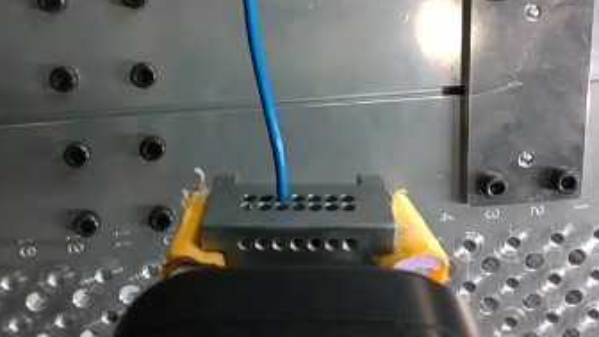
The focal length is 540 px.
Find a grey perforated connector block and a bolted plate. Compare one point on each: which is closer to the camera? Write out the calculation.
Grey perforated connector block: pixel (303, 243), depth ≈ 10.4 cm
Bolted plate: pixel (526, 56), depth ≈ 21.6 cm
Comparison: 10.4 < 21.6
Closer to the camera: grey perforated connector block
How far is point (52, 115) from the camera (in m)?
0.215
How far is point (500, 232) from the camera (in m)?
0.239
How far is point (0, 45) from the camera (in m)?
0.207
